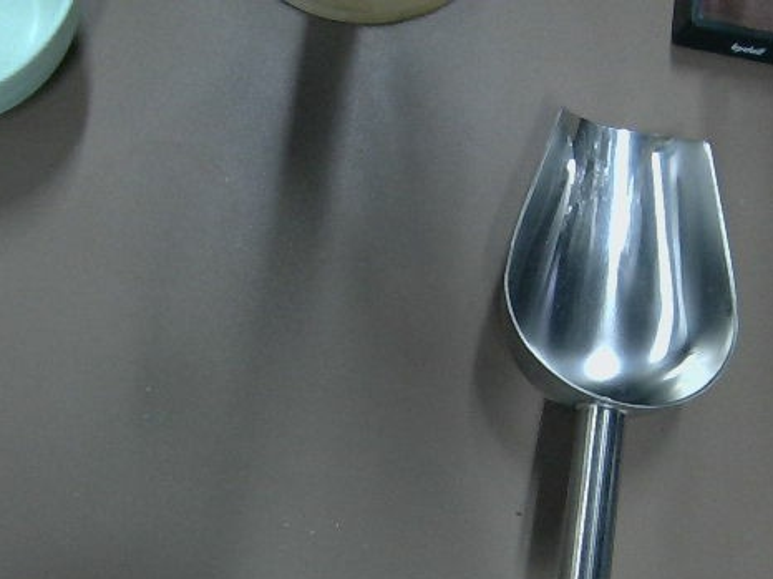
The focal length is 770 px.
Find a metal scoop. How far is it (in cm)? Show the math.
Location: (621, 282)
Edges: (539, 388), (725, 362)
Size in pixels = √((725 - 539)² + (388 - 362)²) = 188 px
Actual size ≈ 7.4 cm
Depth = focal length × actual size / size in pixels = 770 × 7.4 / 188 = 30.3 cm
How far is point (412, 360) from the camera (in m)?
0.344
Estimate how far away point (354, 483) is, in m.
0.335
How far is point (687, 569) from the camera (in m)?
0.338
